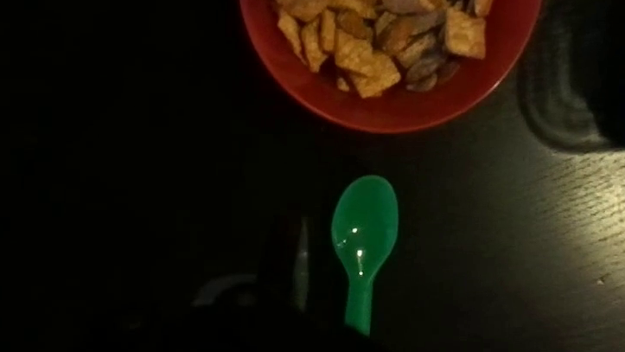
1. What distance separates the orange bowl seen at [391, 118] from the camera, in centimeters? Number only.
26.4
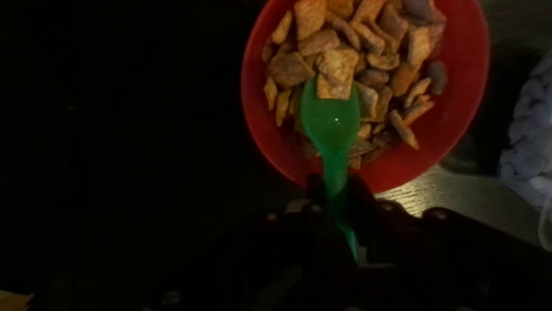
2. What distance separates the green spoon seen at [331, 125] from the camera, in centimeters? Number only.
15.4
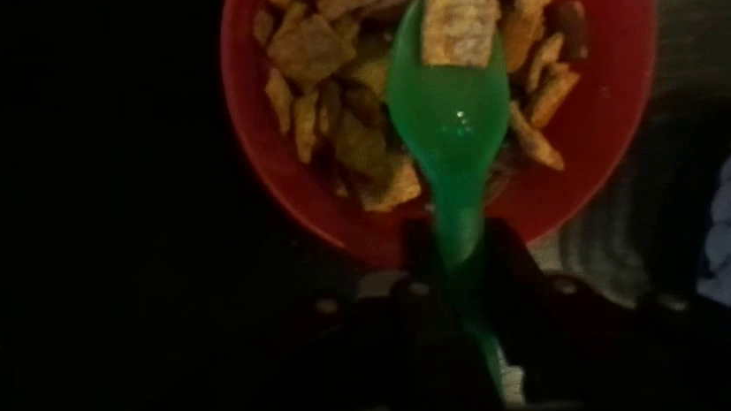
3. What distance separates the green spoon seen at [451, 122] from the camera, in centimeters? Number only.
15.7
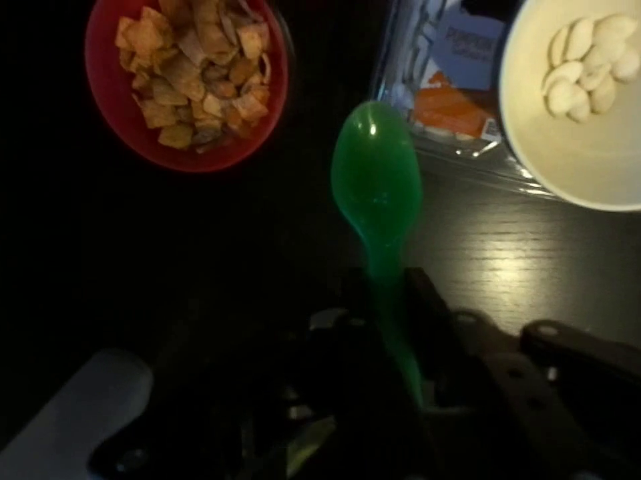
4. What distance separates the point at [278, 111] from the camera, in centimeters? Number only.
29.0
